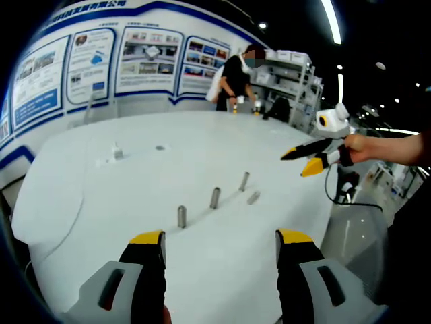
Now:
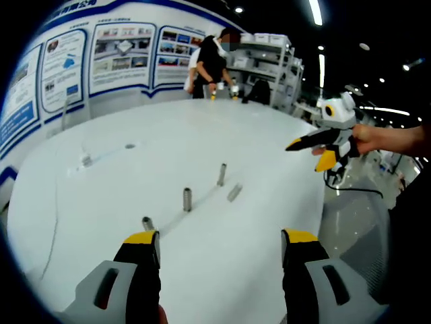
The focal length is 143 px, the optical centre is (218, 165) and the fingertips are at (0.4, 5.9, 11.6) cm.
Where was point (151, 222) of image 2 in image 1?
[185, 211]
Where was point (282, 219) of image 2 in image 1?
[292, 224]
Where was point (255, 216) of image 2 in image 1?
[269, 219]
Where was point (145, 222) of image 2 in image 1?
[180, 210]
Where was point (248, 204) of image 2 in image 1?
[264, 208]
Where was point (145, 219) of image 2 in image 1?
[181, 207]
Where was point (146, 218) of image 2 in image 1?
[182, 206]
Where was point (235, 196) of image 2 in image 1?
[254, 201]
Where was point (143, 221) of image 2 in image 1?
[178, 209]
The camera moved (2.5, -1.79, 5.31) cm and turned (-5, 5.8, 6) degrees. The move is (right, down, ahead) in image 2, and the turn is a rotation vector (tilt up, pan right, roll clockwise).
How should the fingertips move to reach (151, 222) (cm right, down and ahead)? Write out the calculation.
Match in image 1: (185, 211)
Lens distortion: too large to triangulate
Depth ≈ 18.3 cm
Right of the camera ≈ -9.9 cm
Down from the camera ≈ 8.4 cm
From the fingertips = (right, down, depth) − fingertips = (-9.9, 8.4, 18.3) − (0.4, 5.9, 11.6) = (-10.3, 2.5, 6.7) cm
If I closed now, would that point be between the fingertips? no
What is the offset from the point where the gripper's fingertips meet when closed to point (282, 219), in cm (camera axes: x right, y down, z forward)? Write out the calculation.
Match in image 1: (292, 224)
Lens distortion: too large to triangulate
Depth ≈ 27.9 cm
Right of the camera ≈ 14.3 cm
Down from the camera ≈ 12.1 cm
From the fingertips = (right, down, depth) − fingertips = (14.3, 12.1, 27.9) − (0.4, 5.9, 11.6) = (13.9, 6.2, 16.3) cm
If I closed now, would that point be between the fingertips? no
